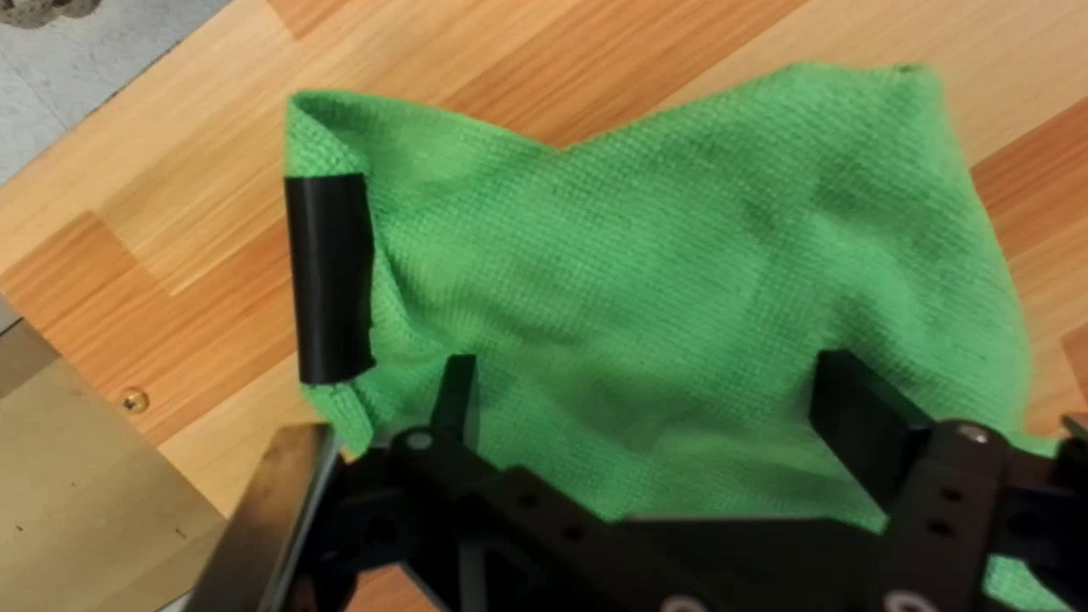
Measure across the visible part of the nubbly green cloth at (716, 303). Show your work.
True size ≈ 15.2 cm
Edges: (372, 322), (1013, 287)
Size in pixels = √((1013 - 372)² + (322 - 287)²) = 642 px
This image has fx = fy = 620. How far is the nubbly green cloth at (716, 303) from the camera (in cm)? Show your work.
Depth = focal length × true size / size in pixels = 620 × 15.2 / 642 = 14.7 cm
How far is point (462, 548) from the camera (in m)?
0.094
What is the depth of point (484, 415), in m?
0.167
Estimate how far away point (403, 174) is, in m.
0.150
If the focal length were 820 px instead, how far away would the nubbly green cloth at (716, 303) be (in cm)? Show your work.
Depth = focal length × true size / size in pixels = 820 × 15.2 / 642 = 19.4 cm
